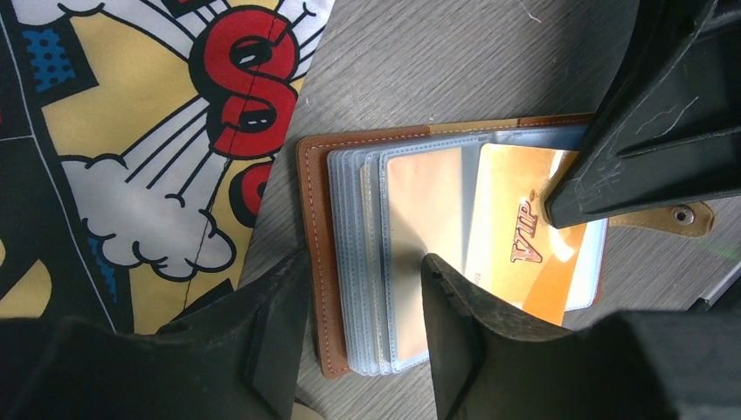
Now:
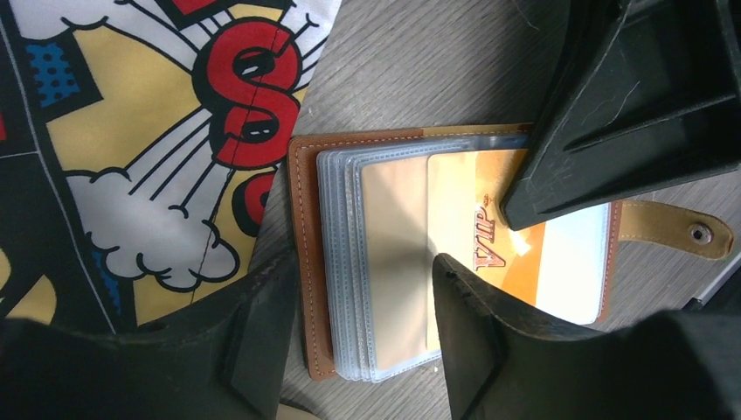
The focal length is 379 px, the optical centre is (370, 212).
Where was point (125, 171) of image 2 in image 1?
[121, 158]
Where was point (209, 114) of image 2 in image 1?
[206, 103]
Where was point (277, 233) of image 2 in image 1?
[274, 223]
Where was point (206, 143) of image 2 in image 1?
[203, 132]
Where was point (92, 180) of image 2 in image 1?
[87, 166]
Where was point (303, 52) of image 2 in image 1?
[300, 42]
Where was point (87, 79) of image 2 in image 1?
[83, 65]
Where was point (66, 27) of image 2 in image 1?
[63, 13]
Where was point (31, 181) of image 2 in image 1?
[27, 166]
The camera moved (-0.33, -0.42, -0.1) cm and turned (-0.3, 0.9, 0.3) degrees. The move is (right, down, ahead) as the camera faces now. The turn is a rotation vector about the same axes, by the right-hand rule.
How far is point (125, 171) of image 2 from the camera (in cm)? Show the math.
In image 1: (121, 158)
Lens distortion: small
Corrected for the turn = (121, 158) rotated by (0.3, -0.9, -0.3) degrees = (112, 157)
Disparity in y = 157 − 171 = -14 px
Pixels from centre = 157 − 212 = -55 px
Depth = (focal length × move down − pixels from centre × move ahead) ÷ disparity = (379 × (-0.42) − (-55) × (-0.1)) ÷ (-14) = (-159.18 − 5.5) ÷ (-14) = -164.68 ÷ (-14) = 11.8 cm
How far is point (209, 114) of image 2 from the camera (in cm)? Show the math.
In image 1: (206, 103)
Lens distortion: small
Corrected for the turn = (206, 103) rotated by (0.3, -0.9, -0.3) degrees = (198, 101)
Disparity in y = 101 − 114 = -13 px
Pixels from centre = 101 − 212 = -111 px
Depth = (focal length × move down − pixels from centre × move ahead) ÷ disparity = (379 × (-0.42) − (-111) × (-0.1)) ÷ (-13) = (-159.18 − 11.1) ÷ (-13) = -170.28 ÷ (-13) = 13.1 cm
